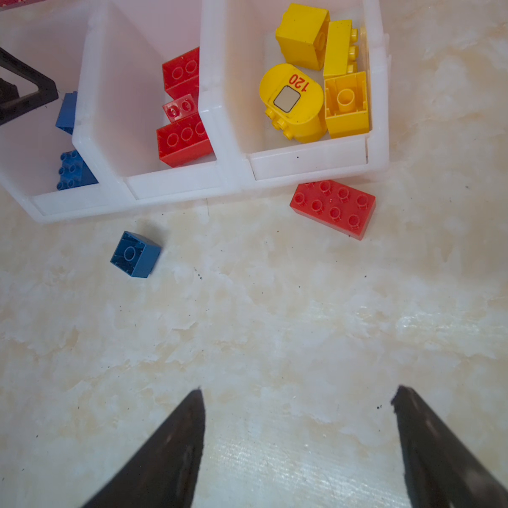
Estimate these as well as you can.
Lining up the fingers on the loose red oblong brick at pixel (334,210) means moving them 28 mm right and 11 mm up.
For the fingertips to be even with the loose red oblong brick at pixel (334,210), the arm must advance 153 mm.
